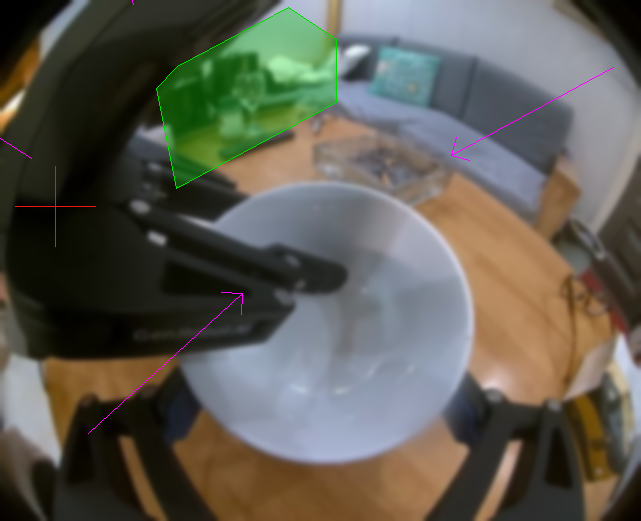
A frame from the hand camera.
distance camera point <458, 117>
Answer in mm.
1066 mm
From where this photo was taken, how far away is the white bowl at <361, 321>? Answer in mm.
133 mm
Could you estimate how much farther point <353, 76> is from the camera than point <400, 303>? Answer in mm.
1271 mm
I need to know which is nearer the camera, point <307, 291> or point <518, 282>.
point <307, 291>
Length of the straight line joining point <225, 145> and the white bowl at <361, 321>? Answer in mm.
443 mm
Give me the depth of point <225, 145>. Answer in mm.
412 mm
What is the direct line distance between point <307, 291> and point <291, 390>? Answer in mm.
47 mm
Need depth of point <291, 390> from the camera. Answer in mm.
104 mm
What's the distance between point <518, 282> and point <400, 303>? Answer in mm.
235 mm
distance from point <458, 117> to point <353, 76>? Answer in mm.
852 mm
